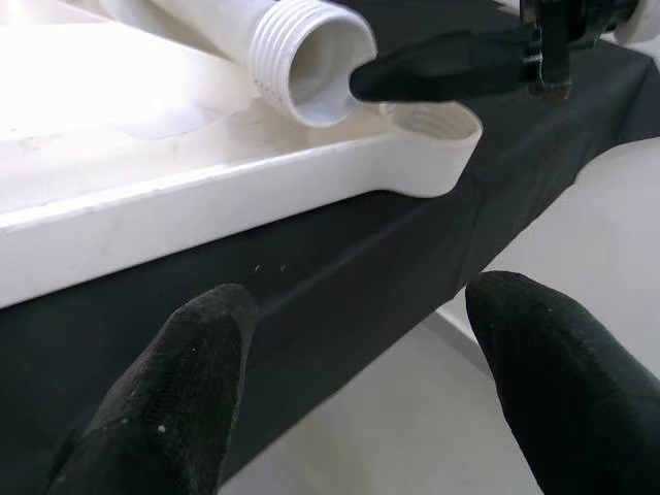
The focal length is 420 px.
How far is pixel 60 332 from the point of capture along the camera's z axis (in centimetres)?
15.5

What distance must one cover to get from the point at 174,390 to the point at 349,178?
0.17 m

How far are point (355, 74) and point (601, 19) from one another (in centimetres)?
10.2

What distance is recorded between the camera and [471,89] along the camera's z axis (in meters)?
0.17

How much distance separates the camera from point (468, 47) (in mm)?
168

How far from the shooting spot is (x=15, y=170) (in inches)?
8.11

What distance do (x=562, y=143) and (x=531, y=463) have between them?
0.36 metres

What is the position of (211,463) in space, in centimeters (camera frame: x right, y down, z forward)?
(-1.9, 3.4, 6.5)

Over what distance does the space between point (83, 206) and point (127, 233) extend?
0.02 m

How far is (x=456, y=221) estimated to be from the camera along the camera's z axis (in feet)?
0.89

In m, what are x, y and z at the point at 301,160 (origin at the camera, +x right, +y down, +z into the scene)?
(-0.014, -0.039, 0.190)

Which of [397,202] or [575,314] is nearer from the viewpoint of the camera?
[575,314]

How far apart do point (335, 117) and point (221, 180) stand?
0.248 feet

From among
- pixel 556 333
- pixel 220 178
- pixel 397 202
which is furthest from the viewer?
pixel 397 202

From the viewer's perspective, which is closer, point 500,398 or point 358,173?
point 500,398

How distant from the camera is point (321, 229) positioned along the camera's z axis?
0.21 meters

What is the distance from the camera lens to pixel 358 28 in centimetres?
19.6

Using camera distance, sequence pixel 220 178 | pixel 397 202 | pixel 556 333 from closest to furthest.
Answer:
pixel 556 333, pixel 220 178, pixel 397 202

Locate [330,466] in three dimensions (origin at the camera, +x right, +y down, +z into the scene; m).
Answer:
(-0.006, 0.418, 0.798)

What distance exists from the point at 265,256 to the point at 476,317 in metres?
0.12

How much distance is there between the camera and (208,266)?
0.19 meters

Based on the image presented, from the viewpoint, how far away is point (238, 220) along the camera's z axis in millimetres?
195

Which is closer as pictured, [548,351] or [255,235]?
[548,351]
